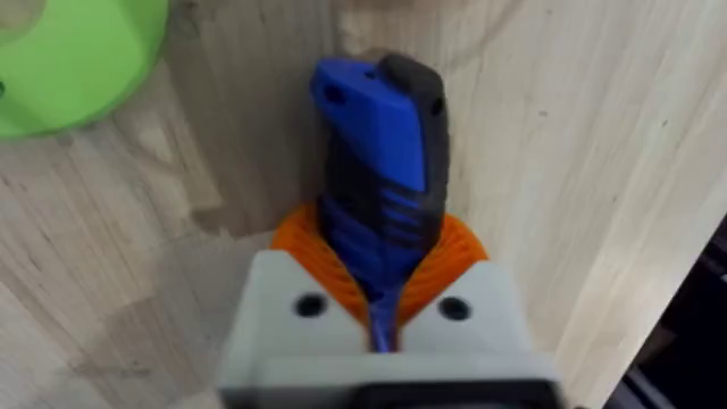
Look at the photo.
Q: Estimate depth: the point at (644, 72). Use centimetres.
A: Its depth is about 21cm.
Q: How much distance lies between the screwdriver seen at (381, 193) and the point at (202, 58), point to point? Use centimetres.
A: It comes to 8cm.
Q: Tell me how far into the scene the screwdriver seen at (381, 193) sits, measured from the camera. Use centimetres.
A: The depth is 15cm.
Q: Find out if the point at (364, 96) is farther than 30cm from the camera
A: no
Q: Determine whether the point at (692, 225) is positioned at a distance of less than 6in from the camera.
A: no
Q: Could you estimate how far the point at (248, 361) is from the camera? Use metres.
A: About 0.12m.
